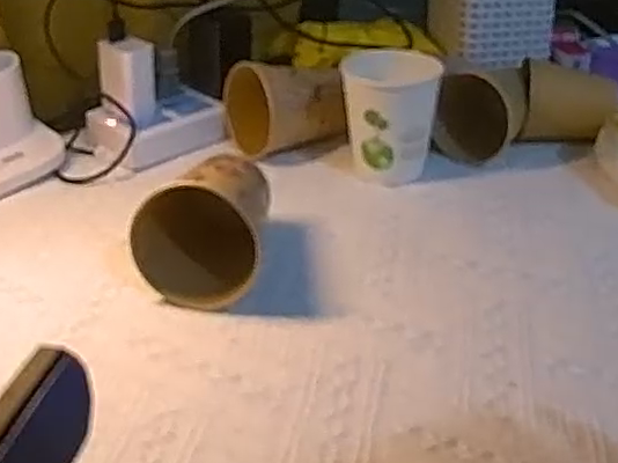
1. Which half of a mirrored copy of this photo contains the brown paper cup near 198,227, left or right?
right
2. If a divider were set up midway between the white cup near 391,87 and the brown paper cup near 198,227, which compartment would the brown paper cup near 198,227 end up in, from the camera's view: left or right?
left
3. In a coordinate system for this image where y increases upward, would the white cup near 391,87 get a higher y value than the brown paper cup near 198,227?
yes
